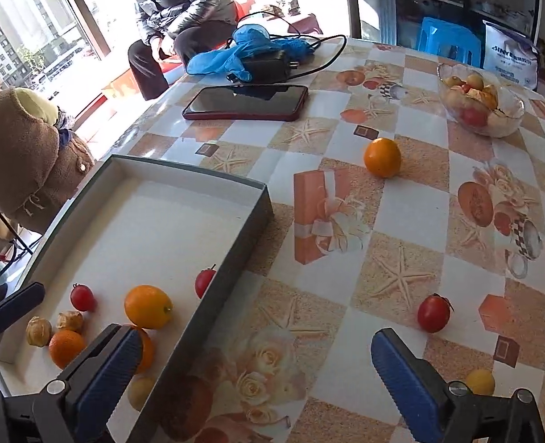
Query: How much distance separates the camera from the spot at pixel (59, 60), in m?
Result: 1.311 m
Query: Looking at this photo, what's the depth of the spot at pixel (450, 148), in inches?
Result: 9.6 in
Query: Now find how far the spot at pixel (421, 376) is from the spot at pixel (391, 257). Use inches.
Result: 5.2 in
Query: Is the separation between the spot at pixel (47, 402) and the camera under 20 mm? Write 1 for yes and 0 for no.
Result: 0
